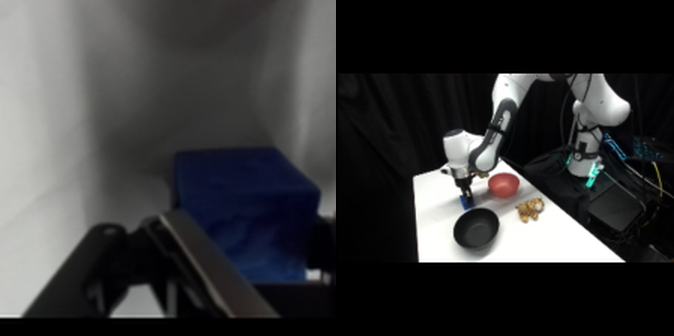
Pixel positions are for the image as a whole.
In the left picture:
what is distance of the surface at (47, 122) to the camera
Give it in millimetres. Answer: 158
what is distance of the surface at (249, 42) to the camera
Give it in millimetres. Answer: 144
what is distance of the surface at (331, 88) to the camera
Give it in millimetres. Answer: 152
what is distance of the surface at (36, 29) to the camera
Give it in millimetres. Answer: 142
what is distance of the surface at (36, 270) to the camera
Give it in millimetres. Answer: 192
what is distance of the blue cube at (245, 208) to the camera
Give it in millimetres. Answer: 119
